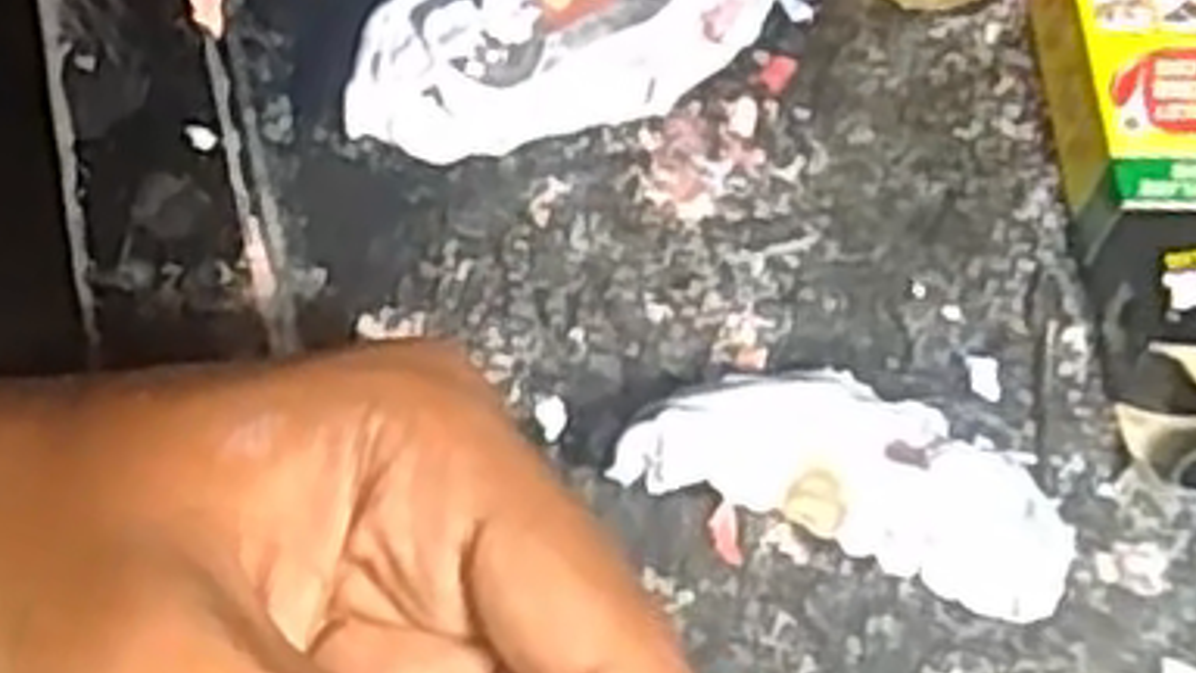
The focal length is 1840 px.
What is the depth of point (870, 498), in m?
0.290
